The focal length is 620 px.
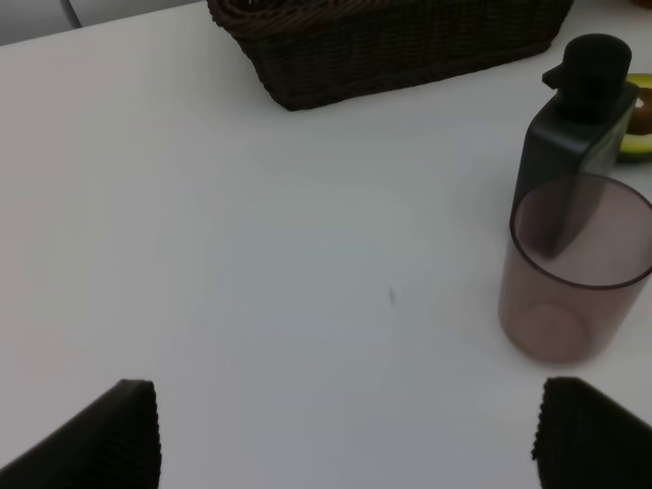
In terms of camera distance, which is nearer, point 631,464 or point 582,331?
point 631,464

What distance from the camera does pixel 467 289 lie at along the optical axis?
1.300ft

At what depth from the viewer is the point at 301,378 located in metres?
0.369

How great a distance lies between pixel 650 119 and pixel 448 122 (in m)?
0.139

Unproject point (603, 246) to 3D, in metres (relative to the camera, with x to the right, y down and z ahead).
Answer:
(0.151, 0.003, 0.338)

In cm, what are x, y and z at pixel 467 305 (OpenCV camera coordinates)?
(8.9, 4.0, 38.9)

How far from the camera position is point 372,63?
0.485 metres

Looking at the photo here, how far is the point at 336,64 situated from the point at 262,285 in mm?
185

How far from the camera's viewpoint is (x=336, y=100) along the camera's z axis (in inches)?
19.95

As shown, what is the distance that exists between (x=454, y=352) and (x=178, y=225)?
211mm

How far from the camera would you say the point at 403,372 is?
36.6cm

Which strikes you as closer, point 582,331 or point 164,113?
point 582,331

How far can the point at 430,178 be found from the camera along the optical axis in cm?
45.3

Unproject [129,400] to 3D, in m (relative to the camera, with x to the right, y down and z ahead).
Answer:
(-0.031, 0.025, 0.099)

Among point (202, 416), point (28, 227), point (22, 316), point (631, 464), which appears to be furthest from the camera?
point (28, 227)

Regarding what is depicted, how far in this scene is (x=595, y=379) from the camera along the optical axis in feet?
1.169

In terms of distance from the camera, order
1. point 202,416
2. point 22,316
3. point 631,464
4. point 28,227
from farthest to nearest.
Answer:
point 28,227 → point 22,316 → point 202,416 → point 631,464

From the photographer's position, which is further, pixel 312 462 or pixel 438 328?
pixel 438 328

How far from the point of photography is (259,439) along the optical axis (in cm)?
34.9

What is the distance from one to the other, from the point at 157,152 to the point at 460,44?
254 mm

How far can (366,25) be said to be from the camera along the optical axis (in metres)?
0.454

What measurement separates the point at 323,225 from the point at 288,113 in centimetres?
11.9

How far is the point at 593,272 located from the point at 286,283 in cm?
18.6
